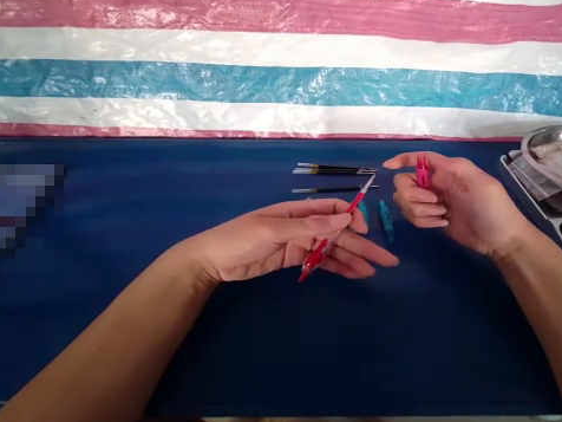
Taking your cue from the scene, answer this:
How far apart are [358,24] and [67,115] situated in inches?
18.02

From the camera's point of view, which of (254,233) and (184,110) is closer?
(254,233)

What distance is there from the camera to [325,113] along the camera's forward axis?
51.0cm

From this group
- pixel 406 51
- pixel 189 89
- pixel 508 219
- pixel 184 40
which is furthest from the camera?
pixel 189 89

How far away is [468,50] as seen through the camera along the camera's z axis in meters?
0.39

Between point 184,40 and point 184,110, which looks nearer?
point 184,40

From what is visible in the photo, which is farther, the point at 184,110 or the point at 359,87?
the point at 184,110

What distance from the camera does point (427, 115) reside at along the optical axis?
0.49 metres

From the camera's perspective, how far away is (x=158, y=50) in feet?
1.52

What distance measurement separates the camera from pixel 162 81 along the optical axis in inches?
19.93

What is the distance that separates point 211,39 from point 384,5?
0.736ft

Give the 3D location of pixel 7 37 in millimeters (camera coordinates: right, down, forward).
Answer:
(-339, -286, 464)

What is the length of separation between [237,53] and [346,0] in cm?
16.7

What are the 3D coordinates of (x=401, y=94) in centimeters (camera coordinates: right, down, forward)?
(16.8, -21.4, 46.9)

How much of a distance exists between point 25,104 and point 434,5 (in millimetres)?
583

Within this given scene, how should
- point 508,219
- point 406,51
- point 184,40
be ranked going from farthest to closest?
point 184,40
point 406,51
point 508,219

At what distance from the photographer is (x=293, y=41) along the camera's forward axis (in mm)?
419

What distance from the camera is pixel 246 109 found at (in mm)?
528

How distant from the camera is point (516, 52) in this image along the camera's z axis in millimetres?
375

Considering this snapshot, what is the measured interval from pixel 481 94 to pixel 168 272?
0.46 m

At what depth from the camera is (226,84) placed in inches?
19.50

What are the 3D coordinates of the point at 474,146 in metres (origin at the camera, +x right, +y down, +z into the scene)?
(0.298, -0.126, 0.519)

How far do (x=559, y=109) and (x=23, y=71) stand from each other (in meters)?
0.73
